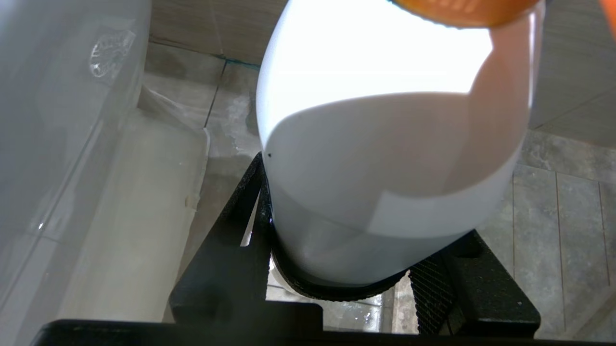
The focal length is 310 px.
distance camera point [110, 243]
42.8 cm.
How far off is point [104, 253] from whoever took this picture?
42.3 cm.
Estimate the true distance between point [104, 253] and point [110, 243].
1.5 cm.
